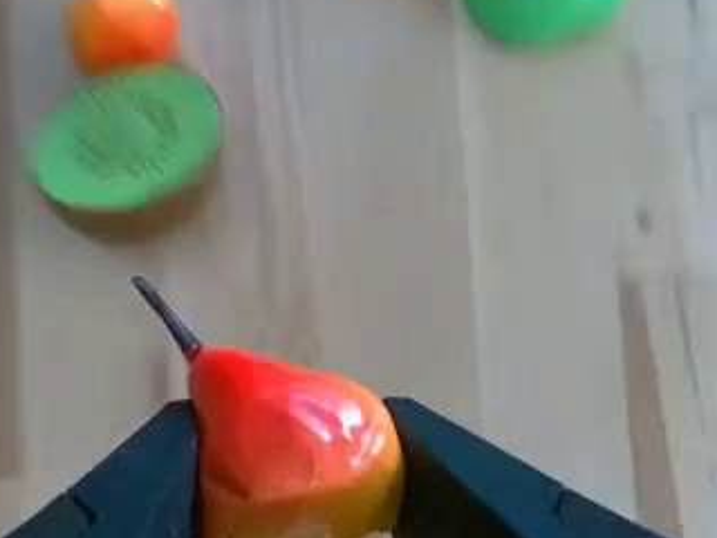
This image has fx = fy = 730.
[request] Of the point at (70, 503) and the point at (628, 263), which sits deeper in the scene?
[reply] The farther one is the point at (628, 263).
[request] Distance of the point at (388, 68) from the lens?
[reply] 22.9 centimeters.
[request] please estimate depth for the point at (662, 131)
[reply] The camera is 24.3 centimeters from the point at (662, 131).
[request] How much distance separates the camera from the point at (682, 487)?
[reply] Depth: 23.0 centimeters.
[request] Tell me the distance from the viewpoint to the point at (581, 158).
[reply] Roughly 23.7 centimeters from the viewpoint.
